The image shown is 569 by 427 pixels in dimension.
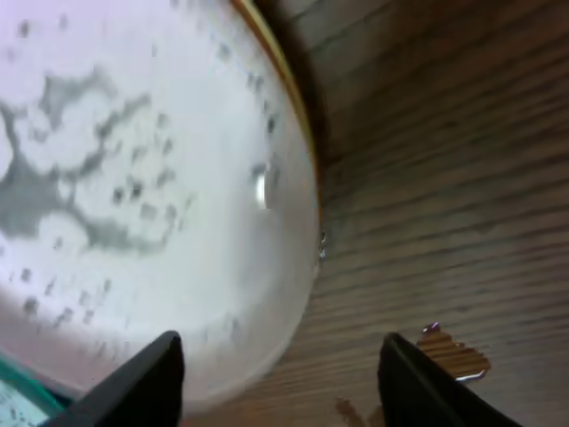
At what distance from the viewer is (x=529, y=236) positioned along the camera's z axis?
14.0 centimetres

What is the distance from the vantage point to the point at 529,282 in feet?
0.492

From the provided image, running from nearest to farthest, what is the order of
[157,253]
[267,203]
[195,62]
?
1. [195,62]
2. [267,203]
3. [157,253]

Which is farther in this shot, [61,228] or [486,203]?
[61,228]

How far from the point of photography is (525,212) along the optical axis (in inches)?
5.33

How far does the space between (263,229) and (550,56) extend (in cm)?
10.5

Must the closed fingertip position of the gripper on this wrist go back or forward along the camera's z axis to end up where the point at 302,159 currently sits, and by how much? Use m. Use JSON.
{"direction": "forward", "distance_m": 0.034}

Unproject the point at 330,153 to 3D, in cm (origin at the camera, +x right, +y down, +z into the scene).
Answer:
(1.6, -2.1, 13.8)

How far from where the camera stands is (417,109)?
0.124 meters

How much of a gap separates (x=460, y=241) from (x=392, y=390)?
8.0cm

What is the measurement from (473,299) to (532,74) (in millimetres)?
90

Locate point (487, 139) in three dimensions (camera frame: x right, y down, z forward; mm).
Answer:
(66, -24, 125)

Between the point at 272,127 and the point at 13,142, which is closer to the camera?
the point at 272,127

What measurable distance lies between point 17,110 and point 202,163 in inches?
2.86

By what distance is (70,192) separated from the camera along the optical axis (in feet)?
0.507

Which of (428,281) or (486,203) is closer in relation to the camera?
(486,203)

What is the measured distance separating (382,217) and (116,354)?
0.469 feet

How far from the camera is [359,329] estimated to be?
0.592 ft

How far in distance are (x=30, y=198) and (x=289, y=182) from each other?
0.112 meters

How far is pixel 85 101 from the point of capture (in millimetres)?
133

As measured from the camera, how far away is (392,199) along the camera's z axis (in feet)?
0.469

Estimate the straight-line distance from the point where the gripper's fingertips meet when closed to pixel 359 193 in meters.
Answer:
0.071

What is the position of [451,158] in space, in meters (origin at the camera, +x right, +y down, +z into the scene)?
(0.057, -0.019, 0.131)

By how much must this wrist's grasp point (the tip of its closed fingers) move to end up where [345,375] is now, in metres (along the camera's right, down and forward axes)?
(0.033, 0.050, 0.105)

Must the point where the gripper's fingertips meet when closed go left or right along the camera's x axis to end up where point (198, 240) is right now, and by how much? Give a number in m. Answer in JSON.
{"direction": "left", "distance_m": 0.033}

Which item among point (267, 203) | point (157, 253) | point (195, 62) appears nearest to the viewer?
point (195, 62)

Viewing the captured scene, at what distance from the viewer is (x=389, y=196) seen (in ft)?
0.467
